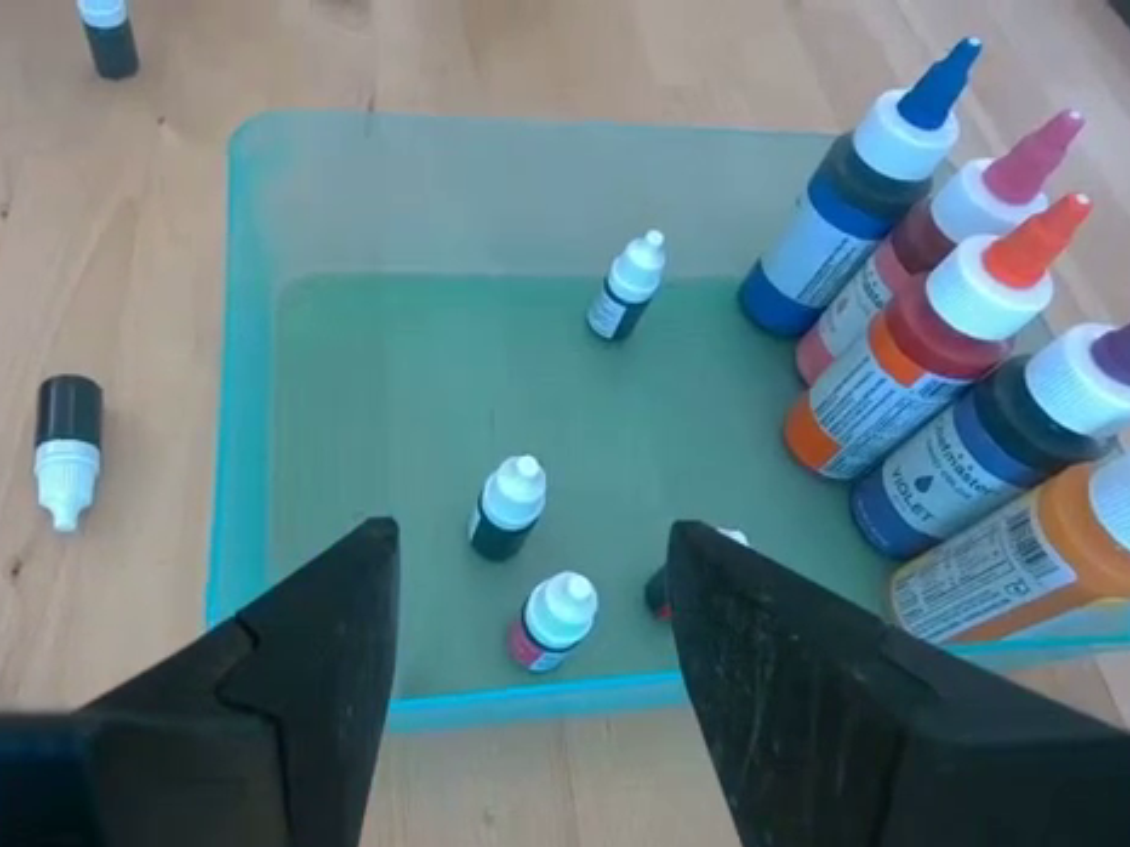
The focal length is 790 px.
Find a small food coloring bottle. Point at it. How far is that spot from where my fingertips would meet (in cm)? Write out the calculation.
Where the fingertips would meet: at (541, 569), depth ~ 10.9 cm
Small food coloring bottle: at (556, 617), depth ~ 20.5 cm
Forward = object depth - fingertip depth = 20.5 - 10.9 = 9.6 cm
Right of the fingertips ~ 1.3 cm
Down from the fingertips ~ 2.9 cm
Distance = sqrt(forward**2 + right**2 + down**2) = sqrt(9.6**2 + 1.3**2 + 2.9**2) = 10.1 cm
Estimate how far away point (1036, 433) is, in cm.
20.8
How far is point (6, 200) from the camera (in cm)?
29.8
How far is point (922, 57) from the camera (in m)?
0.446
